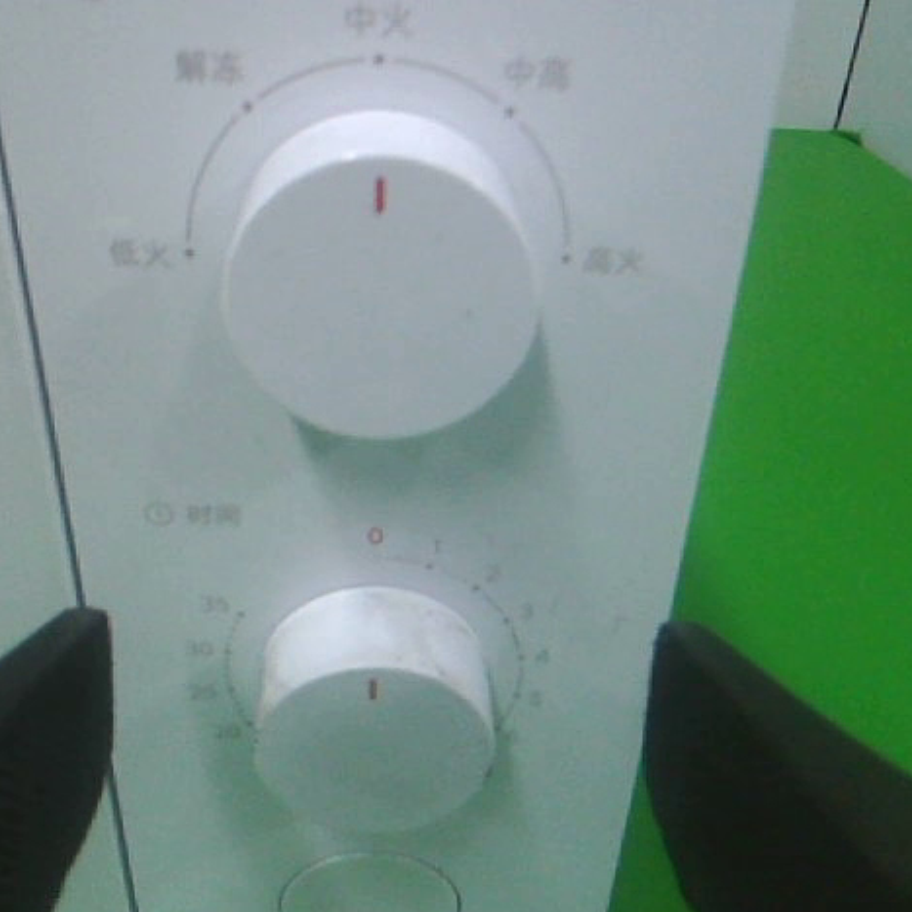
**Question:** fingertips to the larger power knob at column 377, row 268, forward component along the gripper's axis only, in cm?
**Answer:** Approx. 0.6 cm.

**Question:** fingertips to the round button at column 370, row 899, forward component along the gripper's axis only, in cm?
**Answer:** Approx. 4.4 cm.

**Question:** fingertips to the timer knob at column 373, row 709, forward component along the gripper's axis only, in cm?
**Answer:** Approx. 1.7 cm.

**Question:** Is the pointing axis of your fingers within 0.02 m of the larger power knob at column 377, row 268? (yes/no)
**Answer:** no

